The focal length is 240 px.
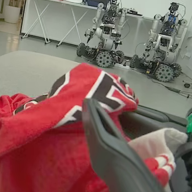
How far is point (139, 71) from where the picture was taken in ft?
12.315

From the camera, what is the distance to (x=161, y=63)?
353.2 centimetres

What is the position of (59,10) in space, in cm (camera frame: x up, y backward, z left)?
(148.5, -424.4, 61.4)

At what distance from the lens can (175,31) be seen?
3.625 metres

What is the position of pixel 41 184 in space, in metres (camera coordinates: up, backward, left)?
(-0.048, -0.127, 0.029)

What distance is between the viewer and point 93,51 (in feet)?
12.120

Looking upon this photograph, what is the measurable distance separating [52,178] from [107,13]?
142.01 inches

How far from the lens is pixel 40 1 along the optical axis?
13.984 feet

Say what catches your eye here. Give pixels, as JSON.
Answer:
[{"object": "jersey", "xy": [45, 169]}]

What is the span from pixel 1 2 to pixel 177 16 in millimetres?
3143

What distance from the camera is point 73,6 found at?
164.30 inches

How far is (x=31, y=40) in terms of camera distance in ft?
14.118

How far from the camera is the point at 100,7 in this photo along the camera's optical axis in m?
3.515
